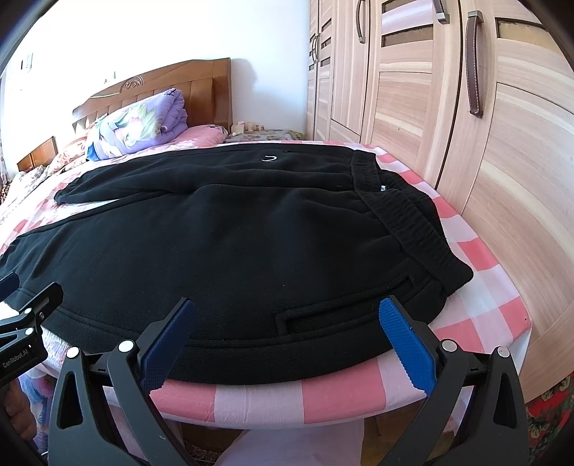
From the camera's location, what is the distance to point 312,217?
0.214 meters

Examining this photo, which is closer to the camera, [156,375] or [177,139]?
[156,375]

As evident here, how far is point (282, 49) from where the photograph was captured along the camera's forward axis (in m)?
1.317

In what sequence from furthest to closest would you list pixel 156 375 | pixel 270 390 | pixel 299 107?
pixel 299 107, pixel 270 390, pixel 156 375

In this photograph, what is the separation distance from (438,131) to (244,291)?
427 mm

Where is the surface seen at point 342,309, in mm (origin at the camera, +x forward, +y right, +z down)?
(151, 39, 51)

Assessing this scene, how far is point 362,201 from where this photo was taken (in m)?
0.234

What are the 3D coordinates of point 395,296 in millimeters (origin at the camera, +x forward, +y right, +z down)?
(157, 85, 46)

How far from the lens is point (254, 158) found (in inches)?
15.01

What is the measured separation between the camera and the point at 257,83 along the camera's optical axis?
1495 millimetres

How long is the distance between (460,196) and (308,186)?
265 mm

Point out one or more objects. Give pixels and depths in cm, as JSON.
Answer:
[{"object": "pale wooden wardrobe", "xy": [448, 108], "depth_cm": 26.5}, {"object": "ribbed waistband", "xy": [405, 219], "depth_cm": 20.3}]

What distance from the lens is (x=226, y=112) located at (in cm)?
155.0

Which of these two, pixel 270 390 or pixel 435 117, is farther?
pixel 435 117

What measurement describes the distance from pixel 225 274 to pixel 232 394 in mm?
95

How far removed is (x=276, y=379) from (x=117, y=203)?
0.327m

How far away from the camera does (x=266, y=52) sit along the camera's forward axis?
1325 mm

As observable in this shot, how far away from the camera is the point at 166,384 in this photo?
0.113 metres
